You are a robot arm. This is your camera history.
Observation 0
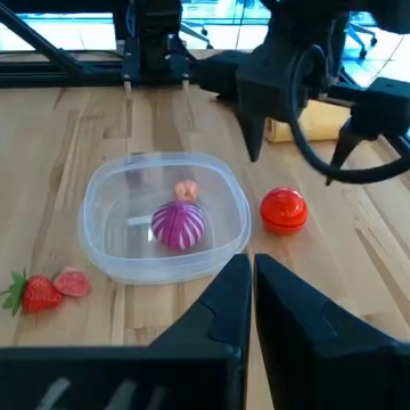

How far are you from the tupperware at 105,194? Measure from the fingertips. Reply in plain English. Straight-line range from the fingertips to the tupperware at 105,194: 384 millimeters.
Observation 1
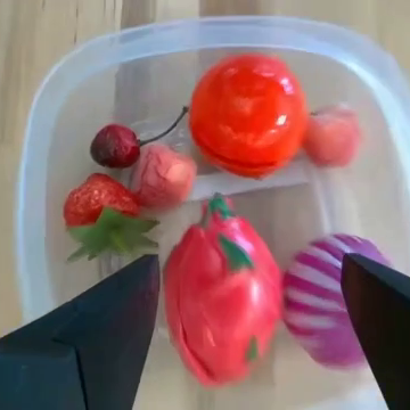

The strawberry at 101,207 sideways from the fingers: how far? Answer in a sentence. The off-center distance of the strawberry at 101,207 from the gripper centerline is 60 millimeters left.
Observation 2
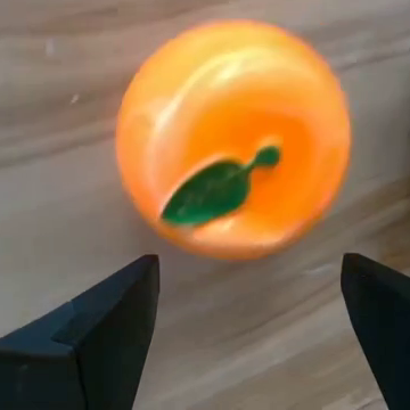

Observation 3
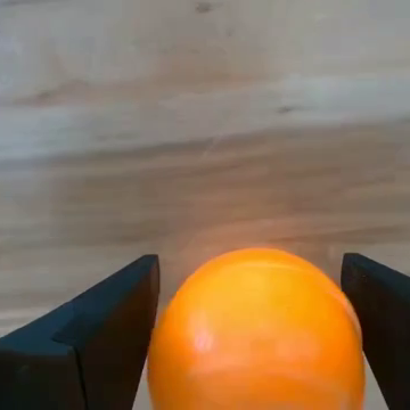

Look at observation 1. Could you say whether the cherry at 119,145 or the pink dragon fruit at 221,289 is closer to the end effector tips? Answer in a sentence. Between the cherry at 119,145 and the pink dragon fruit at 221,289, the closer to the fingers is the pink dragon fruit.
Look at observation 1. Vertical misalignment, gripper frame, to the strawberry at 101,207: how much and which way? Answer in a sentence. The up/down offset of the strawberry at 101,207 from the tool axis, in the tool frame, is 1 millimeter up.
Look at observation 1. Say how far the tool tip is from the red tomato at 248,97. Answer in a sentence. The red tomato at 248,97 lies roughly 76 millimeters from the fingertips.
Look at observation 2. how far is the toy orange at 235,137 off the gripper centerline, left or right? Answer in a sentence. The off-center distance of the toy orange at 235,137 from the gripper centerline is 7 millimeters left.
